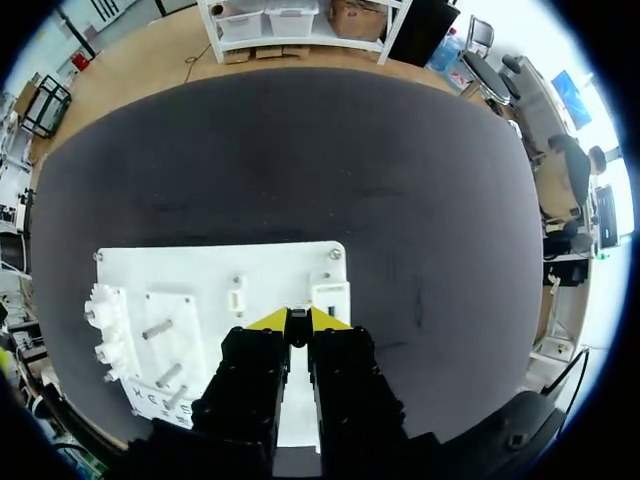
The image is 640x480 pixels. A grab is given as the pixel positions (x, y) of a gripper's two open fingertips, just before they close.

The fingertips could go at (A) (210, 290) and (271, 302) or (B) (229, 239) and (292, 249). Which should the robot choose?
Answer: A

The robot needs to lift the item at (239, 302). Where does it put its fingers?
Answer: [[221, 295], [258, 298]]

